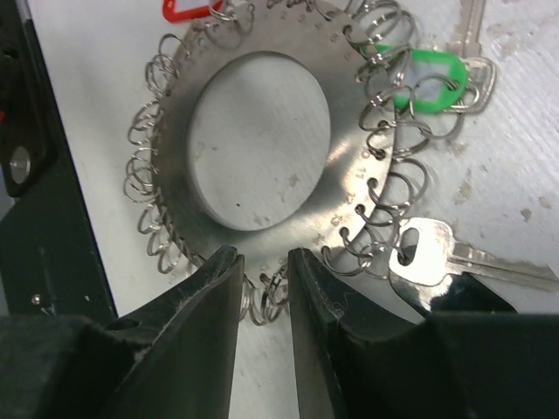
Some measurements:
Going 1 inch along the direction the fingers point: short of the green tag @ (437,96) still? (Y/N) Y
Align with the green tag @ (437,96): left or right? right
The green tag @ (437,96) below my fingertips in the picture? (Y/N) N
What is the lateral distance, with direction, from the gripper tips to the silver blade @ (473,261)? right: 7.4 centimeters
